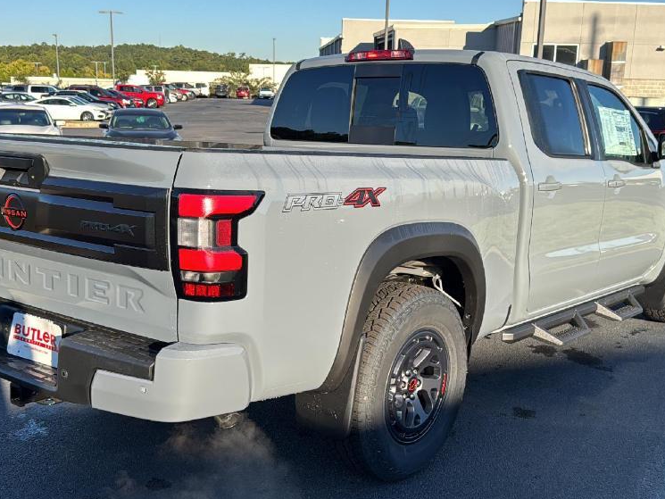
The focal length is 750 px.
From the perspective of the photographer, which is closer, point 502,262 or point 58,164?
point 58,164

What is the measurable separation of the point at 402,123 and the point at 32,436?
274 cm

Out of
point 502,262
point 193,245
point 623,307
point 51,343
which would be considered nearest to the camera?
point 193,245

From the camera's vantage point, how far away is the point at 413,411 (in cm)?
364

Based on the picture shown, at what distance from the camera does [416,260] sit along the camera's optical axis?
3.64 m

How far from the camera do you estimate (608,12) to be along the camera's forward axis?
4213cm

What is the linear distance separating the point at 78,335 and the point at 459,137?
241 cm

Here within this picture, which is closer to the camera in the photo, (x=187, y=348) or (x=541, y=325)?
(x=187, y=348)

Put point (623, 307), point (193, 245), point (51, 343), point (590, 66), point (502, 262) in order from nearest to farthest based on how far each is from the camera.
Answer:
point (193, 245), point (51, 343), point (502, 262), point (623, 307), point (590, 66)

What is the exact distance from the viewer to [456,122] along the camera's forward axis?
14.2 feet

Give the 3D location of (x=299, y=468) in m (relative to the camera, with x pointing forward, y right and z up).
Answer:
(3.72, -0.17, -1.10)

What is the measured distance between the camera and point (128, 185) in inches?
107

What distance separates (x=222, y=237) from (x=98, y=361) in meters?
0.68

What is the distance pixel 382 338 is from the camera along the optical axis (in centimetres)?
331

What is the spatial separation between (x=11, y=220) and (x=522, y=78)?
2839mm

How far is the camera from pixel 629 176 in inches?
201

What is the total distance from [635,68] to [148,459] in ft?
147

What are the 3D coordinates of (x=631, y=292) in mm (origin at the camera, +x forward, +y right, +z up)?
(5642, 2268, -326)

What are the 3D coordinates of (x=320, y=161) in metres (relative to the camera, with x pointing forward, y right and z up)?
(2.95, -0.05, 0.35)

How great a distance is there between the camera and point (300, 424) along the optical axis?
3388mm

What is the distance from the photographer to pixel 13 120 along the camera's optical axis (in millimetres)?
16341

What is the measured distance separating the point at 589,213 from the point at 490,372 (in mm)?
1300
